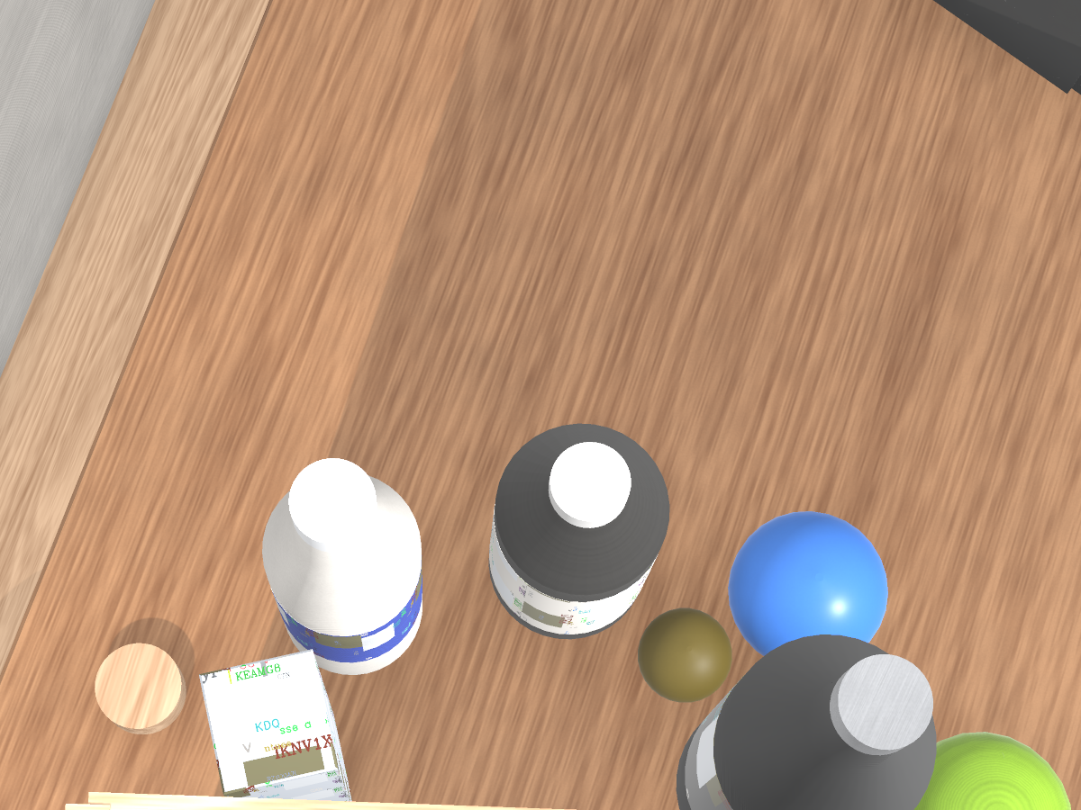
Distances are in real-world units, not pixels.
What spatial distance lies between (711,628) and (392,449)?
0.16 metres

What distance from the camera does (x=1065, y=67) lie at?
1.16 metres

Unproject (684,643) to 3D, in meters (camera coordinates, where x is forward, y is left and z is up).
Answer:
(1.072, -0.060, -0.099)

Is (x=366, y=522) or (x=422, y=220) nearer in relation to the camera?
(x=366, y=522)

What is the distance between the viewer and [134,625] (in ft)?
3.62

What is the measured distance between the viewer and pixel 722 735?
0.93 meters

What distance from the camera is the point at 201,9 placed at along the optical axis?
2028mm

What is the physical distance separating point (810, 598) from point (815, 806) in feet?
0.57

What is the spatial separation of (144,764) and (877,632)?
0.32 metres

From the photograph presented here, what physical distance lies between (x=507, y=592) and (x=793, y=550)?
0.12 metres

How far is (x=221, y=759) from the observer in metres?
0.89

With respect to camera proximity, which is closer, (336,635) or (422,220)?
(336,635)

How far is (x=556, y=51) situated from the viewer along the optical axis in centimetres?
117.2

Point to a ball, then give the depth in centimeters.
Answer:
[806,581], 105.3 centimeters

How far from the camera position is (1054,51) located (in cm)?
115.1

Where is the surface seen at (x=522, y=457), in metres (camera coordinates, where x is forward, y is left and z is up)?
(1.000, 0.007, -0.020)

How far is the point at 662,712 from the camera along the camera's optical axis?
1.10m

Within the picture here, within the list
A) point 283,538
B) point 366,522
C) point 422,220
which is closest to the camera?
point 366,522
